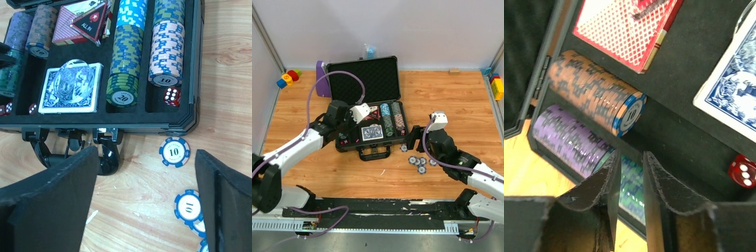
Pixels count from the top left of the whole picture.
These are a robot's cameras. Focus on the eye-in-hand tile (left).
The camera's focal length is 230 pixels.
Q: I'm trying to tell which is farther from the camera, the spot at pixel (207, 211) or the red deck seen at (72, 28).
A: The red deck seen at (72, 28).
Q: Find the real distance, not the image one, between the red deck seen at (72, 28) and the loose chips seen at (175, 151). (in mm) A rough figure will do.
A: 224mm.
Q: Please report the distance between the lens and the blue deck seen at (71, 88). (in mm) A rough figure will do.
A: 300mm.
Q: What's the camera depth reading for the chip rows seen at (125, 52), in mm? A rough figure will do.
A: 269mm.
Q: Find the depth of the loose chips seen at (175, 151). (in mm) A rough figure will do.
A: 281mm.
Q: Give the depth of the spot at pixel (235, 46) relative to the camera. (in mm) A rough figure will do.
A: 281mm.
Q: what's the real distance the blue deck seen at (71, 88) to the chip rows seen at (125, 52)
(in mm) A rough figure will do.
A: 85mm.
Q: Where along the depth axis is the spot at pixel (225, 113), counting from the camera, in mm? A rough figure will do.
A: 266mm.
